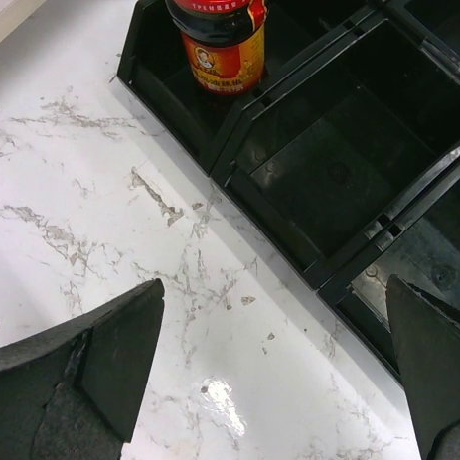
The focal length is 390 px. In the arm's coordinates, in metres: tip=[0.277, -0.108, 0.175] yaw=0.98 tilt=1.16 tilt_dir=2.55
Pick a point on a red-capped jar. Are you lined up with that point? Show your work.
Red-capped jar: at (223, 30)
Where the gripper would land if lowered straight down: (277, 322)
Offset right in the picture ≈ -0.031 m
Offset up in the picture ≈ 0.166 m
Picture right, in the arm's axes = (cos(yaw), sin(yaw)) = (cos(0.98), sin(0.98)) = (0.557, 0.830)
Picture up, in the arm's axes = (-sin(yaw), cos(yaw)) = (-0.830, 0.557)
Move = offset right * picture right + offset up * picture up = -0.031 * (0.557, 0.830) + 0.166 * (-0.830, 0.557) = (-0.155, 0.067) m
New position = tip + move = (0.277, -0.108) + (-0.155, 0.067) = (0.122, -0.041) m
Length of the move = sqrt((-0.155)^2 + 0.067^2) = 0.169 m
Lined up (within 0.02 m)? 0.169 >= 0.02, so no
